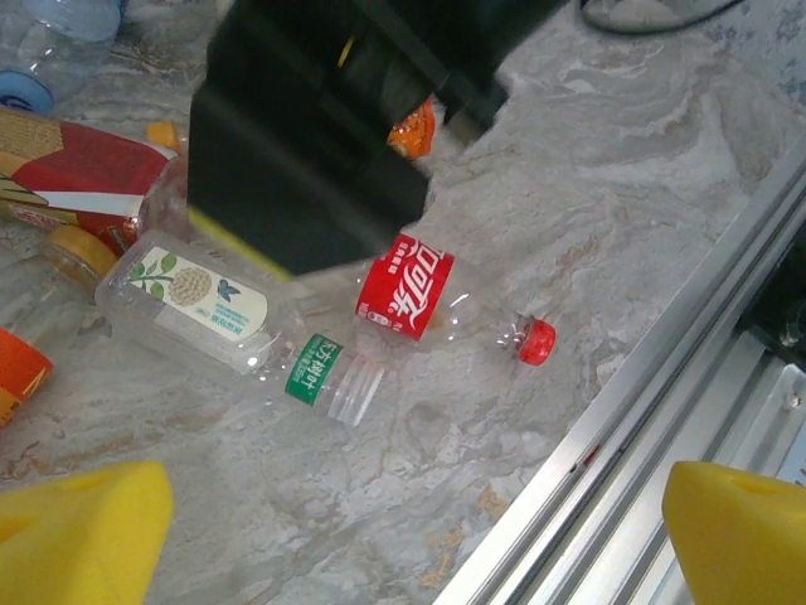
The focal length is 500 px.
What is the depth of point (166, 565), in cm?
26.3
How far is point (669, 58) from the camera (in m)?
0.563
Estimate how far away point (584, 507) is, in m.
0.321
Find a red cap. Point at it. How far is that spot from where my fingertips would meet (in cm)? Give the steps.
Where the fingertips would meet: at (416, 489), depth ~ 9.3 cm
Red cap: at (542, 339), depth ~ 32.0 cm
Forward = object depth - fingertip depth = 32.0 - 9.3 = 22.7 cm
Right of the fingertips ~ 8.5 cm
Down from the fingertips ~ -1.1 cm
Straight-line distance = sqrt(forward**2 + right**2 + down**2) = sqrt(22.7**2 + 8.5**2 + (-1.1)**2) = 24.3 cm
